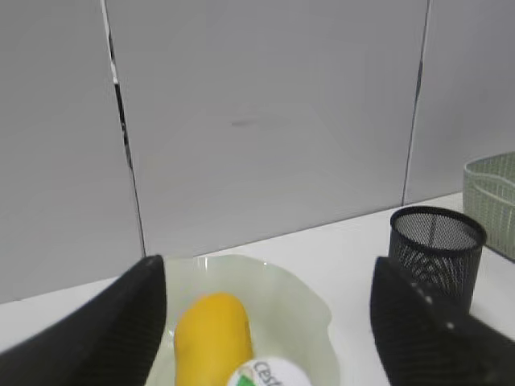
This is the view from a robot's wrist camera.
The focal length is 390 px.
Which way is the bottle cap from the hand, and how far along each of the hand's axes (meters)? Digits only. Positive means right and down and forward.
0.002, 0.041, 0.004
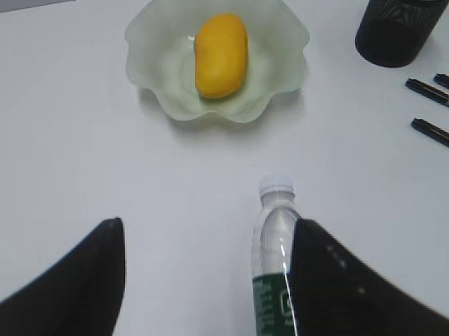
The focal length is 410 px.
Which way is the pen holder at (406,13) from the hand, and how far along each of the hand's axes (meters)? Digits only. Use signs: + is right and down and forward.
0.216, -0.040, 0.356
